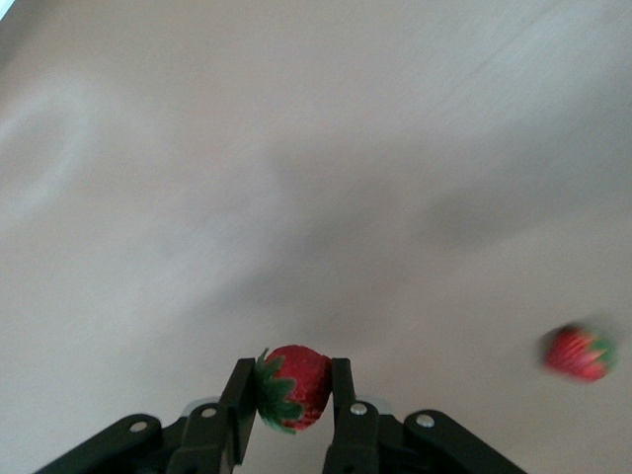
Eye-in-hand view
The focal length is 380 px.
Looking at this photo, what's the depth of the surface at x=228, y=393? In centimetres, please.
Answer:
12.9 cm
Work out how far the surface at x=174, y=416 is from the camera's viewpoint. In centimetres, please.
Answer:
35.8 cm
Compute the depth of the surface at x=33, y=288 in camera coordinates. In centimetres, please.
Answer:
35.2 cm
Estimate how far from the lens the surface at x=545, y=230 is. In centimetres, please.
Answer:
23.9 cm
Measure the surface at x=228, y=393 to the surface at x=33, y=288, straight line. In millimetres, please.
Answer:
323 mm
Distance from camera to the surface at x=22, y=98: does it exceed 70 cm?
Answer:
No
